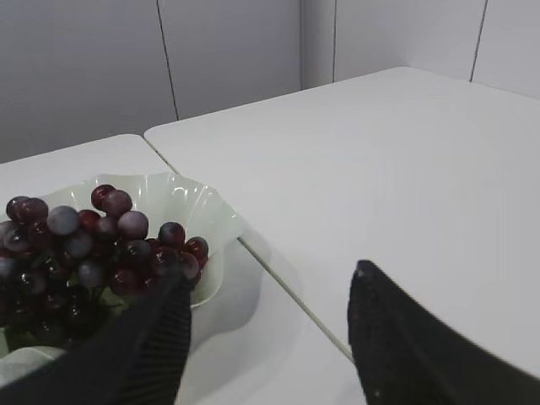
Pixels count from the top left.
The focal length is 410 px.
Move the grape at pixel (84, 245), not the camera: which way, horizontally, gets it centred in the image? right
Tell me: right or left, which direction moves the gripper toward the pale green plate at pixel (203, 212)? left
